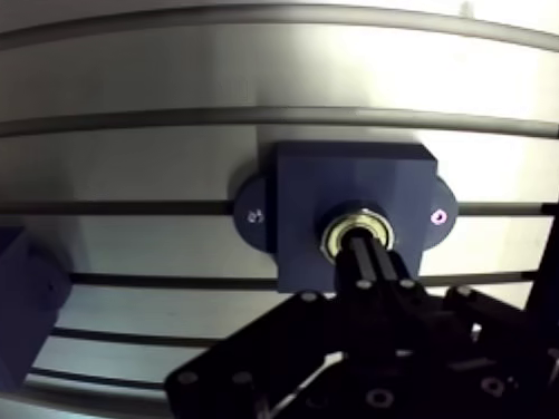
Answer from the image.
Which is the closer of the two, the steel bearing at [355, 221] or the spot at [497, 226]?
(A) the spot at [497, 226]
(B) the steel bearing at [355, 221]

(B)

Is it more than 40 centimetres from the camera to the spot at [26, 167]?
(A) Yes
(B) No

(B)

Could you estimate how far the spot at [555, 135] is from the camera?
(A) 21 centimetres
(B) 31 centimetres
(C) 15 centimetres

(A)

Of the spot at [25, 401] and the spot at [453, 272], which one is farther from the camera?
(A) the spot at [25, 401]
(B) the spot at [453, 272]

(A)

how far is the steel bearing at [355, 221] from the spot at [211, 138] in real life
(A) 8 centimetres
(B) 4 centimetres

(A)

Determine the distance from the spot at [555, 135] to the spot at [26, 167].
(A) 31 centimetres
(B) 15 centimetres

(A)

